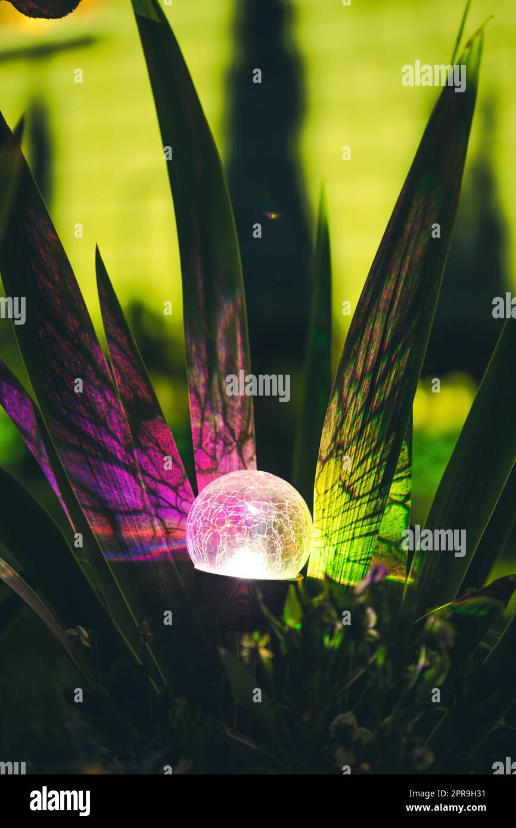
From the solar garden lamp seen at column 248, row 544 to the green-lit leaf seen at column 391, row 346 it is 159 millimetres.
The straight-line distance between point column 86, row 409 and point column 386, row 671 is 259 millimetres.
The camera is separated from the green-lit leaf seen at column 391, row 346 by 699 millimetres.
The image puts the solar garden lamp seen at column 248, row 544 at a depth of 664 millimetres.
